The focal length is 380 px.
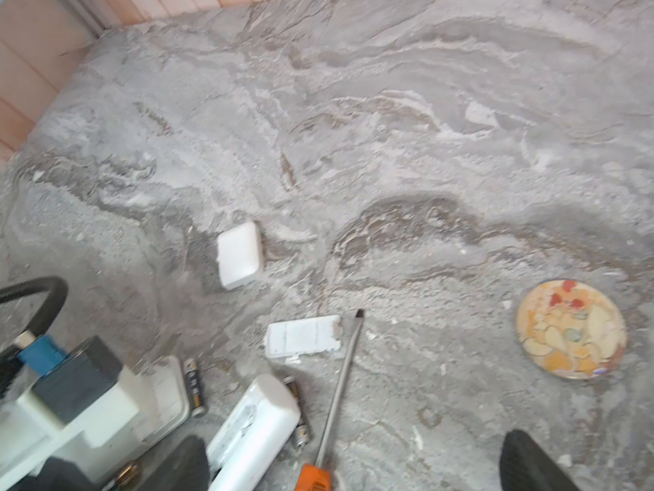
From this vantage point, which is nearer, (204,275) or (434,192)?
(434,192)

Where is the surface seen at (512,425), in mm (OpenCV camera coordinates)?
(109, 98, 217)

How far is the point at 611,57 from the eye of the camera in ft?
0.973

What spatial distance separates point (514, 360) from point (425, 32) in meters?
0.324

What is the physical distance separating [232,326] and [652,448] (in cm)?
28.3

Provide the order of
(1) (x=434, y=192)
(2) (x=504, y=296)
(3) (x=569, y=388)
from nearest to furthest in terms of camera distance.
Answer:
(3) (x=569, y=388) < (2) (x=504, y=296) < (1) (x=434, y=192)

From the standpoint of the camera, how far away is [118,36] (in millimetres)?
678

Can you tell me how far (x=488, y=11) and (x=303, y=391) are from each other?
0.382m

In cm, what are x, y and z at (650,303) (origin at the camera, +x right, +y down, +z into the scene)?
(19.4, 3.3, 21.5)

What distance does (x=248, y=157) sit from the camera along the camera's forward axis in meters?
0.408

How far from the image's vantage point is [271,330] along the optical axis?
0.991 ft

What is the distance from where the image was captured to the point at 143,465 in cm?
29.6

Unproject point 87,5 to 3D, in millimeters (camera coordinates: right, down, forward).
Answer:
(-438, -416, 721)

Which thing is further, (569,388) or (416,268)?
(416,268)

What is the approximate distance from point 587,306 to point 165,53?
0.624m

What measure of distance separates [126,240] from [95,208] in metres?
0.087

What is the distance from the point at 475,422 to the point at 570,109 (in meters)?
0.237

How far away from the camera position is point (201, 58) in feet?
1.767

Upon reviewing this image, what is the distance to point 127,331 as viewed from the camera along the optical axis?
14.26 inches

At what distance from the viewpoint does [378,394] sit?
0.832ft

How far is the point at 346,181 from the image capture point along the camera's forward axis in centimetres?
34.4

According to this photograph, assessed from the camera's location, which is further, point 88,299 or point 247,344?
point 88,299

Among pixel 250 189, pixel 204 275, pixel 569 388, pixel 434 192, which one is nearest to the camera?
pixel 569 388
